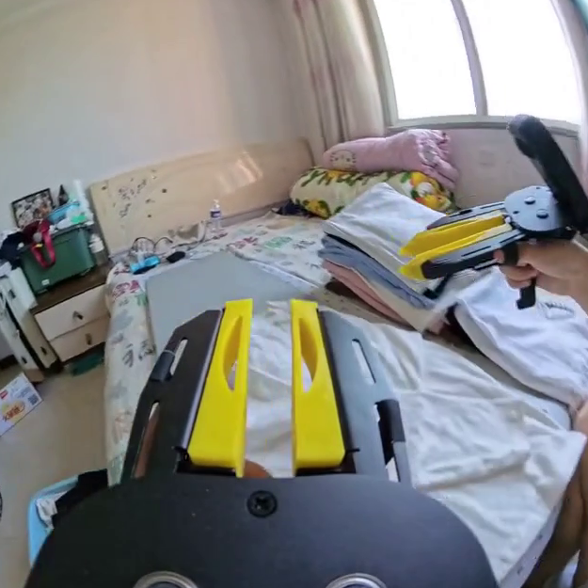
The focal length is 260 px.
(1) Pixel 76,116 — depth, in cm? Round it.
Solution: 150 cm
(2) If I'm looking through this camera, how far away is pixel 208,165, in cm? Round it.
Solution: 239 cm
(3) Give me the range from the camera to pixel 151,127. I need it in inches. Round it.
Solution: 78 in
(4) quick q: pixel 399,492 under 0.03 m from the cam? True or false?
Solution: false
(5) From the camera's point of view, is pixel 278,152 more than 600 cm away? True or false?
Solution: false
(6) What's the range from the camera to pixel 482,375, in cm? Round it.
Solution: 51 cm
